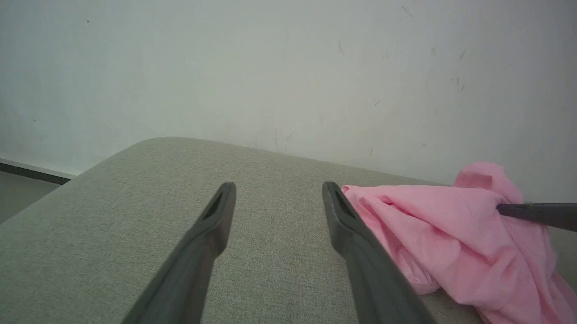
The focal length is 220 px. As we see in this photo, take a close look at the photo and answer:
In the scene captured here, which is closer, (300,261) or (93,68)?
(300,261)

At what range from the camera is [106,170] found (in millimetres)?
359

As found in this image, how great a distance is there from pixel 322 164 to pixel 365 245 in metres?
0.39

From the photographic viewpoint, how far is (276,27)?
49.4 centimetres

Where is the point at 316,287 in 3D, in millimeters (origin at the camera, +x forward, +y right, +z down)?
(212, 29, 126)

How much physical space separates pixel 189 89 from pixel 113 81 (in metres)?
0.23

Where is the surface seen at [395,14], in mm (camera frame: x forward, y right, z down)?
(450, 227, -297)

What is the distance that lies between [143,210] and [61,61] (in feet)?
2.15

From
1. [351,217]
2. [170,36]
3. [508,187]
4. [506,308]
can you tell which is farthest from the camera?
[170,36]

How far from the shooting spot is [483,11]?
16.65 inches

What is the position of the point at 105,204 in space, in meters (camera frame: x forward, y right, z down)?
(0.285, -0.237, 0.063)

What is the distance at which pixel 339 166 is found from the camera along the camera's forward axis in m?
0.45

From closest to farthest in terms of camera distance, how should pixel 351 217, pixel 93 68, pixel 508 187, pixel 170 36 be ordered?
pixel 351 217
pixel 508 187
pixel 170 36
pixel 93 68

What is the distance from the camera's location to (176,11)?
0.51 meters

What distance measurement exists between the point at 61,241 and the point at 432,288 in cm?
39.1

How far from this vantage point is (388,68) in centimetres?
50.2

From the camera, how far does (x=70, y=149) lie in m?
0.76

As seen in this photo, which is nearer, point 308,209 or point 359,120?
point 308,209

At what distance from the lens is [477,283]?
18.7 centimetres

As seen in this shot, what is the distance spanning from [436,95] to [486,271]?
1.450ft

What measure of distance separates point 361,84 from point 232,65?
0.32 meters

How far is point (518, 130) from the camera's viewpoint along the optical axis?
0.52 m

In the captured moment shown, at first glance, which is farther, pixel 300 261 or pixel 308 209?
pixel 308 209
